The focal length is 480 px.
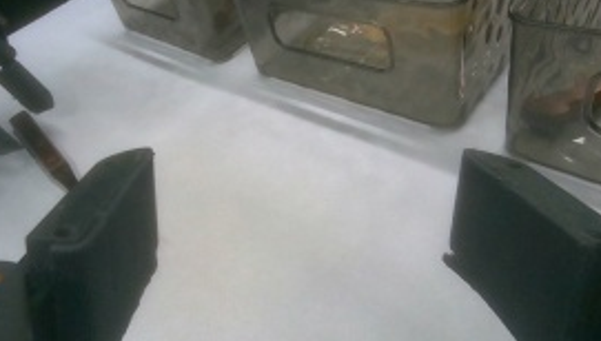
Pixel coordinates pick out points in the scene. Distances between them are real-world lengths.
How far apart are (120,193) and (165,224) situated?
192mm

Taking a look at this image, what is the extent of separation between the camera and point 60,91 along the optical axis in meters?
0.39

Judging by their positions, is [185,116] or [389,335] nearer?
[389,335]

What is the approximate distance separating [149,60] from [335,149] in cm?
20.3

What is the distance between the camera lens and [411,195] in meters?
0.24

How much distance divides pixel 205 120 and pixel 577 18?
0.734 ft

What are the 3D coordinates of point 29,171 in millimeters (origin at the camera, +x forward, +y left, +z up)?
(319, 187, -1)

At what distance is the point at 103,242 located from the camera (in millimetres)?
68

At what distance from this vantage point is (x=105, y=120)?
344 mm

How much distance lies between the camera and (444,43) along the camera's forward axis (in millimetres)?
227

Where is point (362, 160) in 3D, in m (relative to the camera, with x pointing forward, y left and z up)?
(0.264, -0.033, 0.006)

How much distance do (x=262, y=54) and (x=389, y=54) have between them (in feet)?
0.30

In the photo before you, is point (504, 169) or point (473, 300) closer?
point (504, 169)

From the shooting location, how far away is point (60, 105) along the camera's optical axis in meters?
0.37

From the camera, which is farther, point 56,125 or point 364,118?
point 56,125

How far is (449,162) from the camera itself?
252 millimetres

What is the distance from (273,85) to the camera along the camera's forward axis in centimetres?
33.1

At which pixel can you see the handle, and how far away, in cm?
(45,151), 32.3 cm
